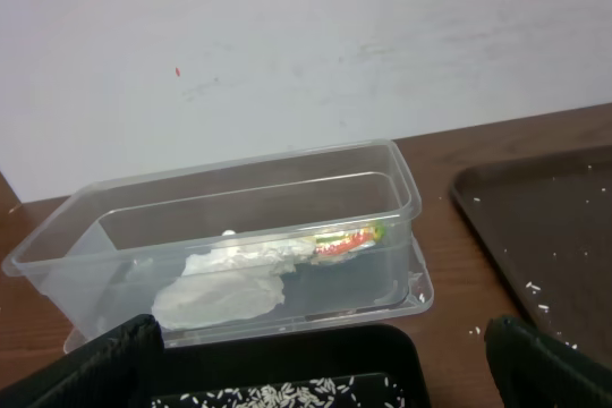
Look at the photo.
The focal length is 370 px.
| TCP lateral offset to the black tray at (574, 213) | 255 millimeters right |
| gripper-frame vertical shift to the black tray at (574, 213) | 99 millimeters down |
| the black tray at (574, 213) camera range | 371 millimeters |
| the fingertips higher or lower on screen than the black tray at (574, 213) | lower |
